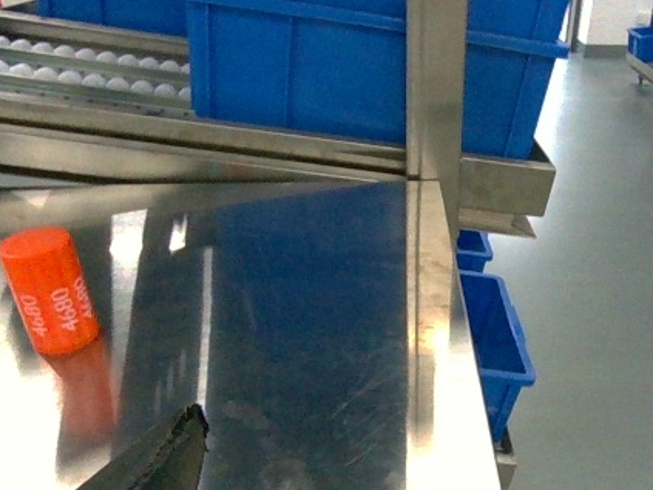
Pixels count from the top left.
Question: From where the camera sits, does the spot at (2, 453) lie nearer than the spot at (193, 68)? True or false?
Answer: true

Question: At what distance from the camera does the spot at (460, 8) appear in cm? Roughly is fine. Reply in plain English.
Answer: 65 cm or so.

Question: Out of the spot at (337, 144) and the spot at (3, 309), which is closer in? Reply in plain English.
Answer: Should be the spot at (3, 309).

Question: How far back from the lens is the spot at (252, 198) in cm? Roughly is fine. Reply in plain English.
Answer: The camera is 73 cm from the spot at (252, 198).

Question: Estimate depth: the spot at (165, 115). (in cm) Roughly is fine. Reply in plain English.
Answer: It's 82 cm away.

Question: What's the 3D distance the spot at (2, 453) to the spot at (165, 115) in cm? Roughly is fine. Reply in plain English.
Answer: My estimate is 52 cm.

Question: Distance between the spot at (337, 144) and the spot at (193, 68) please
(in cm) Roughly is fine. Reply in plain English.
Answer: ~21 cm

